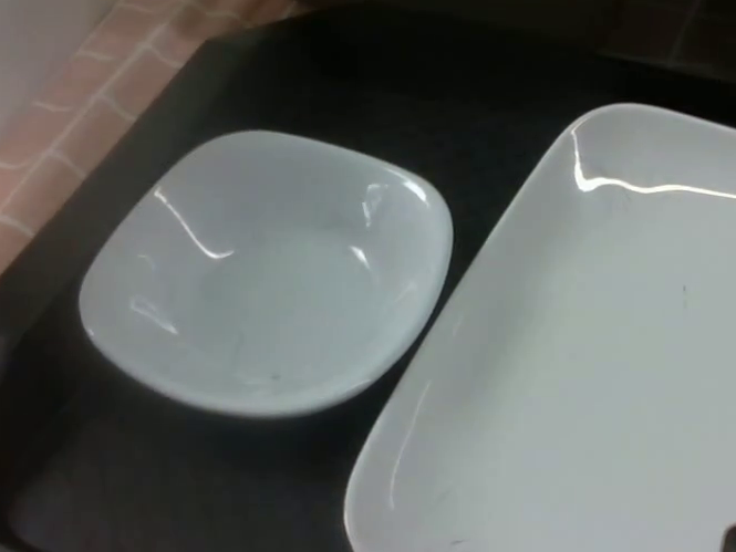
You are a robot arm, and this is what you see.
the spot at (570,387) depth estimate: 0.37 metres
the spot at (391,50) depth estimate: 0.49 metres
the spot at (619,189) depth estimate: 0.41 metres
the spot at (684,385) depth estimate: 0.36 metres
